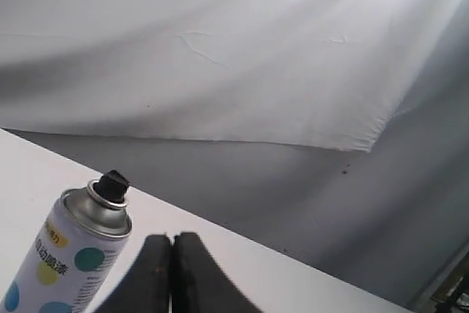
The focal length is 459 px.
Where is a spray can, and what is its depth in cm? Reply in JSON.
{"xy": [58, 280], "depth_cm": 32.0}
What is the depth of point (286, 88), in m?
0.965
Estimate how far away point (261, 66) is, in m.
0.940
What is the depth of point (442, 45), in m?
0.967
